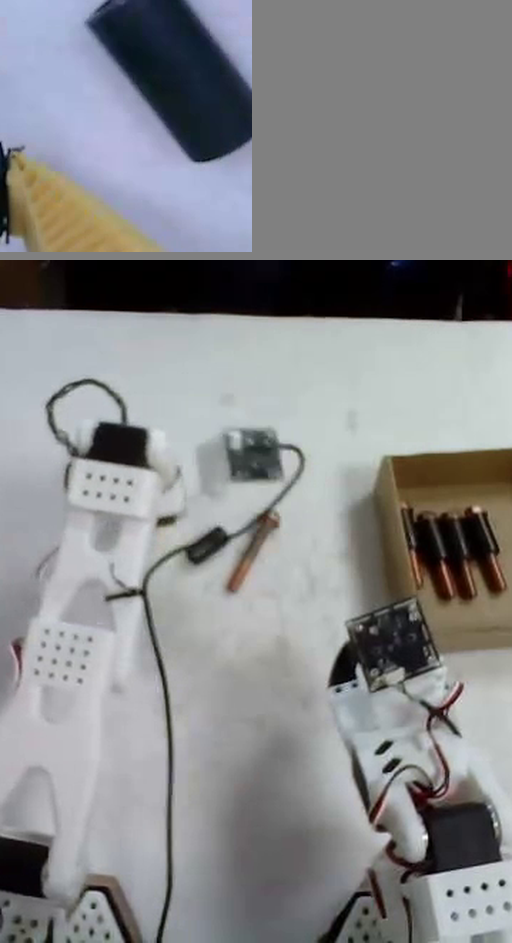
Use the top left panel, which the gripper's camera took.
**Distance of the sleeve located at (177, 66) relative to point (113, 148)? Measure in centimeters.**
3.3 centimeters

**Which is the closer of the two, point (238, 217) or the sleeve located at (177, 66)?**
The sleeve located at (177, 66)

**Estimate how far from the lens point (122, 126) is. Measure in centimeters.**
13.8 centimeters

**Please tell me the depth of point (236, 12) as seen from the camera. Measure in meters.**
0.121 meters

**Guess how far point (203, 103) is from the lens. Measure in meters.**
0.119 meters

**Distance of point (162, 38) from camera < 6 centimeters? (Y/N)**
N

